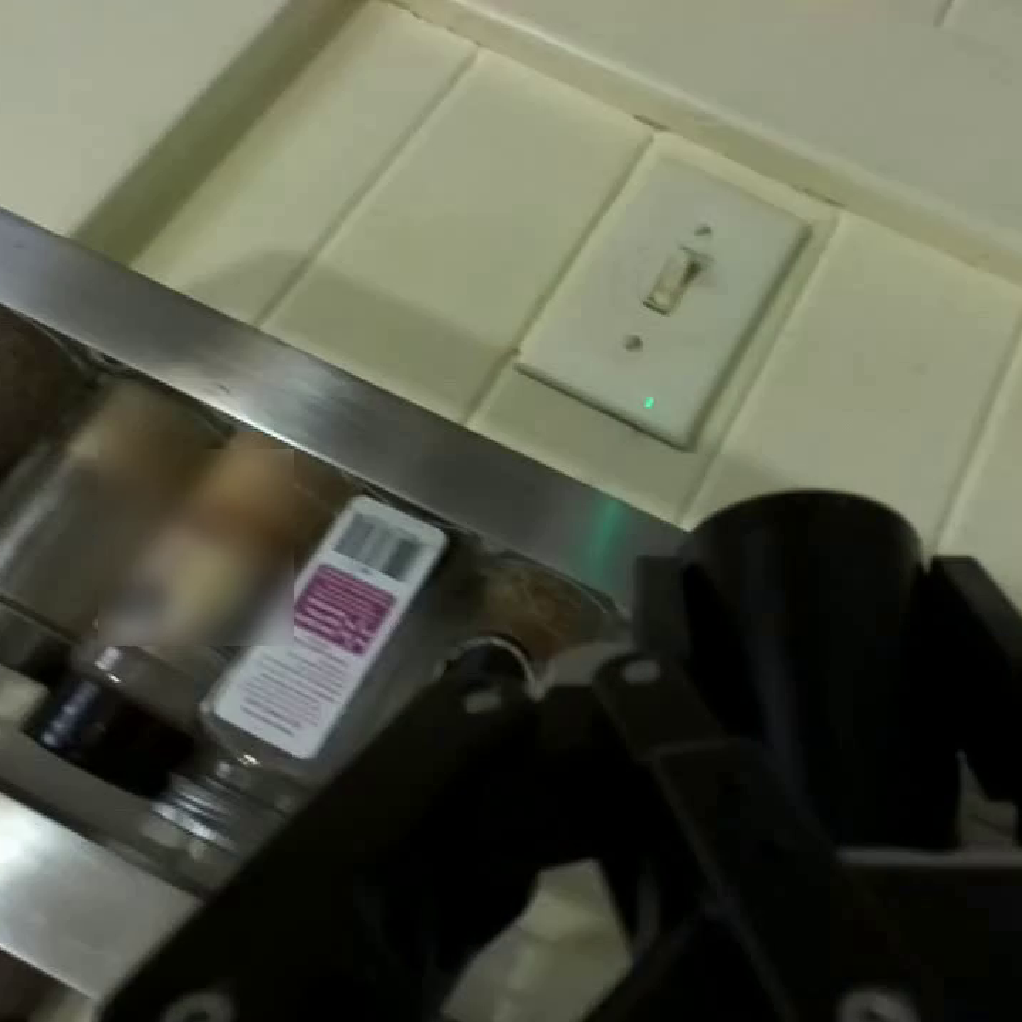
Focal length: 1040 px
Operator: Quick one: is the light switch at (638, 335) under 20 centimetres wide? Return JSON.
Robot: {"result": true}
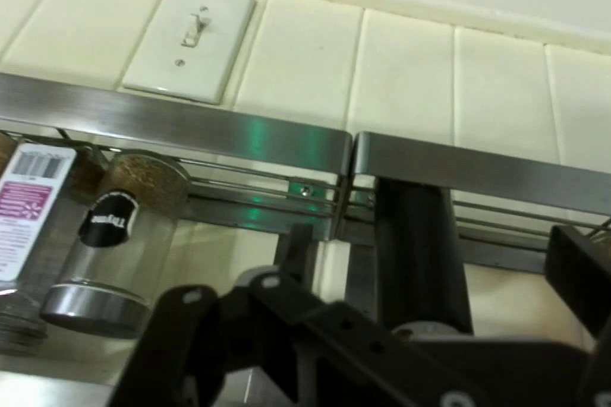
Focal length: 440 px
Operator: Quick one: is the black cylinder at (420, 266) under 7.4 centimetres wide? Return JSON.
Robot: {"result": true}
